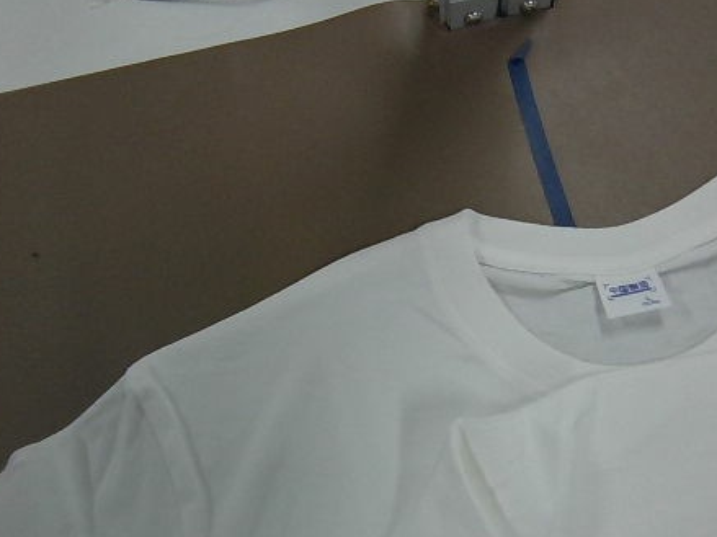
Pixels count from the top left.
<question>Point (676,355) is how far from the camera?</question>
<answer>13.7 inches</answer>
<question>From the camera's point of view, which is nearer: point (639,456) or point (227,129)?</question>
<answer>point (639,456)</answer>
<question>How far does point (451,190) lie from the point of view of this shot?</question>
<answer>15.8 inches</answer>
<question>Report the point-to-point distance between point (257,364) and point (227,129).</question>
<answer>5.7 inches</answer>
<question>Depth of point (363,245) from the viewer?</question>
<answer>15.5 inches</answer>
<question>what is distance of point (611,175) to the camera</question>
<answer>15.5 inches</answer>
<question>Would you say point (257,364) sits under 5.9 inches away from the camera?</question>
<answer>no</answer>
